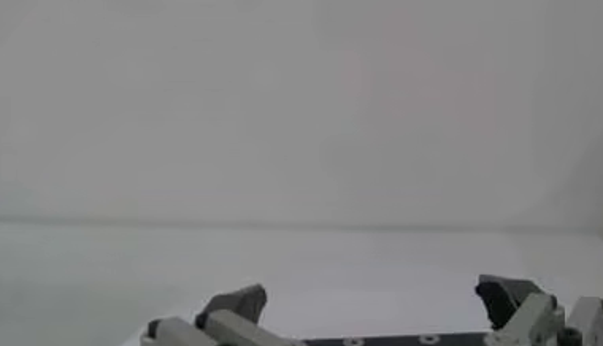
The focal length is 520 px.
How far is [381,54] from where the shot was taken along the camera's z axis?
52.4 cm

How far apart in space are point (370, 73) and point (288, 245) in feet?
0.643

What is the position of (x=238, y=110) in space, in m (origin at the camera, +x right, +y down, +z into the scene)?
(-0.065, -0.067, 0.566)

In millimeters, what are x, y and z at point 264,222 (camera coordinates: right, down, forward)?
(-41, 57, 602)

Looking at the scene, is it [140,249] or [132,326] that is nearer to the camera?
[132,326]

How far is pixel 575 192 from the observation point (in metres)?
0.533

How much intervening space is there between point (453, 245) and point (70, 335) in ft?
1.153

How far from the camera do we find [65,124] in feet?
1.983

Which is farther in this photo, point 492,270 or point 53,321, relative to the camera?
point 492,270

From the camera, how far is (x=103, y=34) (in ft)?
1.856

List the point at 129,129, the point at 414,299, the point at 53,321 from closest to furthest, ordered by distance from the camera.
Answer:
1. the point at 414,299
2. the point at 53,321
3. the point at 129,129

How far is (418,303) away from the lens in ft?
1.211

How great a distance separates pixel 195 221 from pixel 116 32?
0.221 m

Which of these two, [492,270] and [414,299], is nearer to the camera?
[414,299]

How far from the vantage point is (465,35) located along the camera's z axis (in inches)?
19.83

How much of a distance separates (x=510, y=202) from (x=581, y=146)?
0.092 m

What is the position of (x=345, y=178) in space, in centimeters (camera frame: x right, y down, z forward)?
(4.9, 0.6, 57.0)

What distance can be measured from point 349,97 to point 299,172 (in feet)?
0.327

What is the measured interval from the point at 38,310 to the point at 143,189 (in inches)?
7.86

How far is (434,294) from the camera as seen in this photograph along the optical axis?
0.376 metres

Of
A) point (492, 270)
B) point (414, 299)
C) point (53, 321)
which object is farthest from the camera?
point (492, 270)

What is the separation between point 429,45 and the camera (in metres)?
0.513

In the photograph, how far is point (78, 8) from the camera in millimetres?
562
